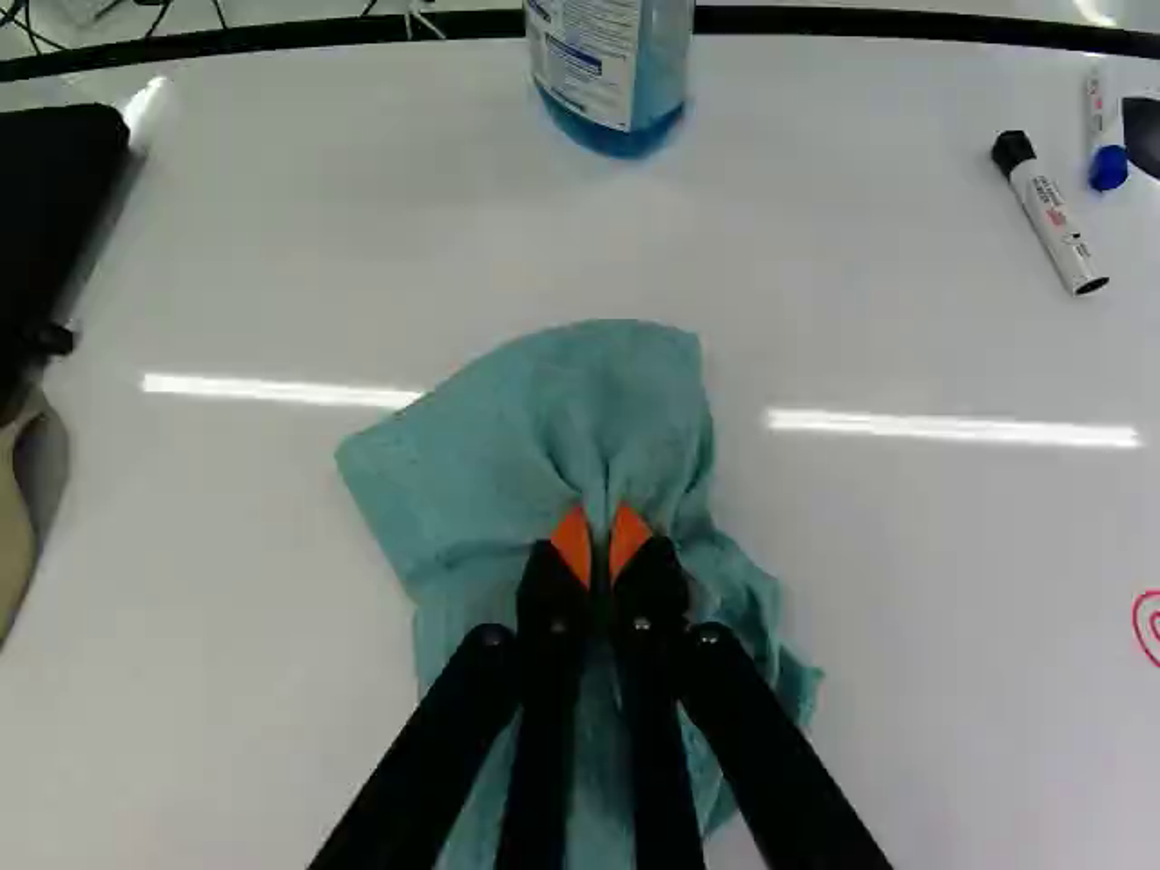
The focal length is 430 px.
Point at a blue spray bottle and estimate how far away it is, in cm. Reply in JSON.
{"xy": [613, 71], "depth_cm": 23.8}
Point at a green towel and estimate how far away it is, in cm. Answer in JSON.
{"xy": [542, 437], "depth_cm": 18.4}
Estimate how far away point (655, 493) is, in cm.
17.1
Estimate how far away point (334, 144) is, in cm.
30.3
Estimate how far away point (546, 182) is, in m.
0.285
